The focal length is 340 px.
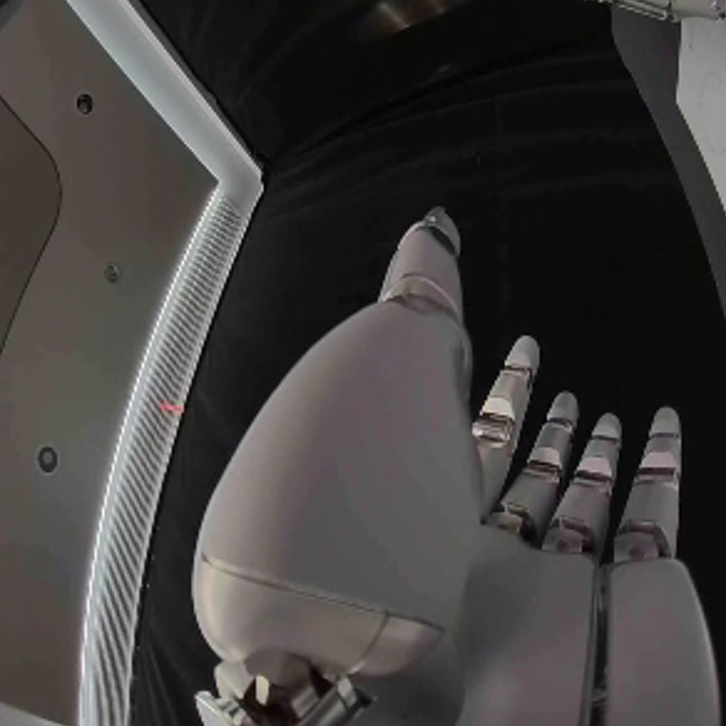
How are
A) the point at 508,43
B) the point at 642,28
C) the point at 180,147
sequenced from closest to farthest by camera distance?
the point at 642,28 < the point at 508,43 < the point at 180,147

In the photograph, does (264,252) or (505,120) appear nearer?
(505,120)

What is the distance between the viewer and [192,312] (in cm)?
149.3

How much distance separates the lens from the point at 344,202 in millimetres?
1247

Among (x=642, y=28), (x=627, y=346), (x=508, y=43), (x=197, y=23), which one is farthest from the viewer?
(x=197, y=23)

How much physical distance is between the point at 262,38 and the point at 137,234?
0.831 meters

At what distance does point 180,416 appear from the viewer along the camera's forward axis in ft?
4.490

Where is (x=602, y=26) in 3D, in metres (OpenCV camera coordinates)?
(0.758, -0.883, 0.697)

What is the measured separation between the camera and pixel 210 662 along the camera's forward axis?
77.9 cm

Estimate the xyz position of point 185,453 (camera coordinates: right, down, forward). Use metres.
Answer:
(-0.706, 0.292, 1.251)

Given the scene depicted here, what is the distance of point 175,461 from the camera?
1265 millimetres

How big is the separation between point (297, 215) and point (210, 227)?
485mm

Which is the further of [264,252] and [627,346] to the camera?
[264,252]

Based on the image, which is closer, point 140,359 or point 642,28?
point 642,28

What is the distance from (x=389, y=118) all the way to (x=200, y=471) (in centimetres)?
133.6

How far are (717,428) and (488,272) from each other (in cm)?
57.7

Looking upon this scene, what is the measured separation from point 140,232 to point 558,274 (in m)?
1.539

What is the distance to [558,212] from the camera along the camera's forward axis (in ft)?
2.314

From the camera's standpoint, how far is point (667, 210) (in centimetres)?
53.2

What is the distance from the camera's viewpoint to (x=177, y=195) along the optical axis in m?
1.375

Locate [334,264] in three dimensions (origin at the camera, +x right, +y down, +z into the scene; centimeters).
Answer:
(-10.1, -27.0, 115.2)

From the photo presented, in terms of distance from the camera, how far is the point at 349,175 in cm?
129.1

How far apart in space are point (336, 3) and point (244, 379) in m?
1.148
